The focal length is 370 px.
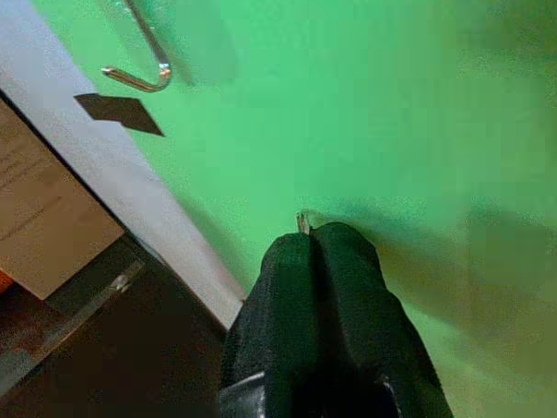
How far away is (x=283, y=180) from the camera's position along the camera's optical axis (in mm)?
100

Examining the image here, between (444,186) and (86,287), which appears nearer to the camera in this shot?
(444,186)

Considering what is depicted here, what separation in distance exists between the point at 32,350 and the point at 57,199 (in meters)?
0.20

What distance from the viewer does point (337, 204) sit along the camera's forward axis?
0.09 meters

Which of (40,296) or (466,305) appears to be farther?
(40,296)

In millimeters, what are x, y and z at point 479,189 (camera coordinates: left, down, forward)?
(-34, -3, 62)

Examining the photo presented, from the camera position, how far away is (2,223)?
0.49 m

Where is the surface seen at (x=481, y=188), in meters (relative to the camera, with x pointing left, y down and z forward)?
(-0.034, -0.003, 0.062)

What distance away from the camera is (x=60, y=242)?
1.765ft

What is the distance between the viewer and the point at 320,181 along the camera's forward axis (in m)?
0.09

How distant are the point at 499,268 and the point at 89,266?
60.6cm

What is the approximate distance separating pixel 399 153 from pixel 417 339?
0.03 meters

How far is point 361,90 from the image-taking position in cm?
6.3

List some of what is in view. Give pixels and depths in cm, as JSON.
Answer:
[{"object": "hook", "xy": [163, 73], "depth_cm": 9.4}]

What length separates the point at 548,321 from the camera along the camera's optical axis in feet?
0.24

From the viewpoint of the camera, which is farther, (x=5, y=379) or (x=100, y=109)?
(x=5, y=379)

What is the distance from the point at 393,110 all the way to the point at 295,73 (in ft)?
0.07

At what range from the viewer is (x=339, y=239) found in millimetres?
89
